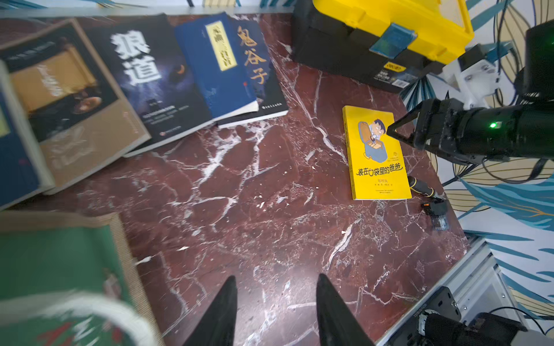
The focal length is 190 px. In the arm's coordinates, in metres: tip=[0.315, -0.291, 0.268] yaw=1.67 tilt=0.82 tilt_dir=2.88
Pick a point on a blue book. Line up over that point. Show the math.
Blue book: at (208, 40)
Where the gripper would land: (223, 247)
Error right in the picture ≈ -0.055 m
Error up in the picture ≈ 0.346 m
Picture right, in the arm's axes = (cos(yaw), sin(yaw)) = (cos(1.67), sin(1.67)) = (-0.099, 0.995)
Picture up, in the arm's axes = (-sin(yaw), cos(yaw)) = (-0.995, -0.099)
Move = error right × picture right + error up × picture up = -0.055 × (-0.099, 0.995) + 0.346 × (-0.995, -0.099) = (-0.339, -0.089) m
Target = tip + move = (0.315, -0.291) + (-0.339, -0.089) = (-0.024, -0.380) m
Distance to move = √((-0.339)² + (-0.089)²) = 0.350 m
Lined up already (within 0.02 m)? 0.350 ≥ 0.02, so no
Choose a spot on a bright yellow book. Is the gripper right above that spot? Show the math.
Bright yellow book: at (376, 159)
Where the gripper would land: (223, 247)
Error right in the picture ≈ 0.332 m
Error up in the picture ≈ 0.175 m
Picture right, in the arm's axes = (cos(yaw), sin(yaw)) = (cos(1.67), sin(1.67)) = (-0.099, 0.995)
Picture up, in the arm's axes = (-sin(yaw), cos(yaw)) = (-0.995, -0.099)
Move = error right × picture right + error up × picture up = 0.332 × (-0.099, 0.995) + 0.175 × (-0.995, -0.099) = (-0.207, 0.313) m
Target = tip + move = (0.315, -0.291) + (-0.207, 0.313) = (0.108, 0.022) m
Distance to move = √((-0.207)² + 0.313²) = 0.375 m
Lined up (within 0.02 m)? 0.375 ≥ 0.02, so no
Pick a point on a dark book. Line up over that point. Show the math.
Dark book: at (137, 47)
Where the gripper would land: (223, 247)
Error right in the picture ≈ -0.166 m
Error up in the picture ≈ 0.307 m
Picture right, in the arm's axes = (cos(yaw), sin(yaw)) = (cos(1.67), sin(1.67)) = (-0.099, 0.995)
Picture up, in the arm's axes = (-sin(yaw), cos(yaw)) = (-0.995, -0.099)
Move = error right × picture right + error up × picture up = -0.166 × (-0.099, 0.995) + 0.307 × (-0.995, -0.099) = (-0.289, -0.196) m
Target = tip + move = (0.315, -0.291) + (-0.289, -0.196) = (0.026, -0.487) m
Distance to move = √((-0.289)² + (-0.196)²) = 0.349 m
Lined up already (within 0.02 m)? 0.349 ≥ 0.02, so no
